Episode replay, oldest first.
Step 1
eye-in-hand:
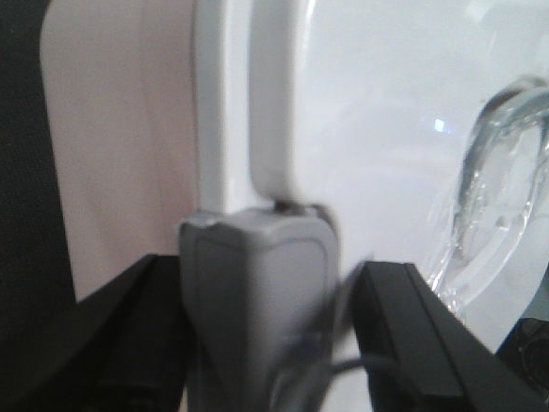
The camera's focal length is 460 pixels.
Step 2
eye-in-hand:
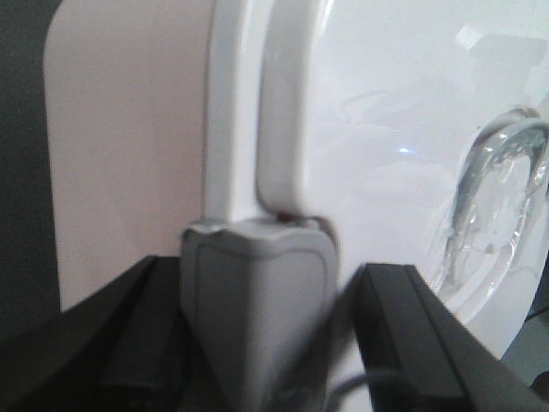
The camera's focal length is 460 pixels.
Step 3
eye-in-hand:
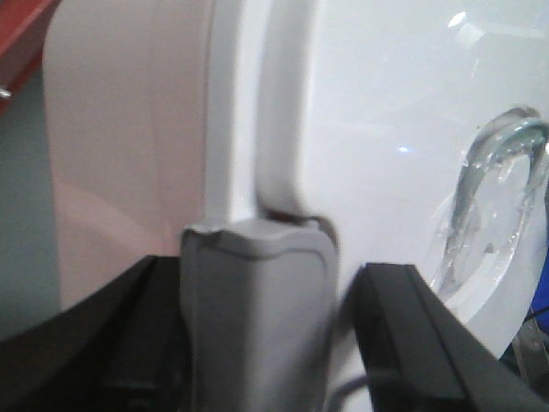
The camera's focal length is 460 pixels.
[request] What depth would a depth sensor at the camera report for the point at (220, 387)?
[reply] roughly 96 mm
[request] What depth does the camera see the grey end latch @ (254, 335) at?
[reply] roughly 90 mm
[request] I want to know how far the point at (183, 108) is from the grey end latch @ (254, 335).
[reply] roughly 46 mm
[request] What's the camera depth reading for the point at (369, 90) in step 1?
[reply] roughly 100 mm
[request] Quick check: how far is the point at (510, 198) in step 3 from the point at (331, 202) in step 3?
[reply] roughly 127 mm
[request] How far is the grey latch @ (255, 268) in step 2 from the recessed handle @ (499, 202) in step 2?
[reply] roughly 139 mm
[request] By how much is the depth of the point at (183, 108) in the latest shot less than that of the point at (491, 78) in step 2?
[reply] 49 mm
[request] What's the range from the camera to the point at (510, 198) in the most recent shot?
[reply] roughly 194 mm
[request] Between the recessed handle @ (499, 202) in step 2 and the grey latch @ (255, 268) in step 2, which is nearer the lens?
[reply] the grey latch
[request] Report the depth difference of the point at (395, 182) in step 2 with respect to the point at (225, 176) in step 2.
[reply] roughly 32 mm
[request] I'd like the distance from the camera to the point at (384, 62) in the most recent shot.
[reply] roughly 102 mm
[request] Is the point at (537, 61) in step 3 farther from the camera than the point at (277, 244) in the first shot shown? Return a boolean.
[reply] true
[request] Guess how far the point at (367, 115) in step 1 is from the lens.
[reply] roughly 103 mm
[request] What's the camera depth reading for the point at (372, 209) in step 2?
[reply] roughly 113 mm
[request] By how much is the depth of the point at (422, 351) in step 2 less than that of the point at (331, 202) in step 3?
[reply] 22 mm
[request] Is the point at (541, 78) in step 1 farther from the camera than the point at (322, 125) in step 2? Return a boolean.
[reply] true
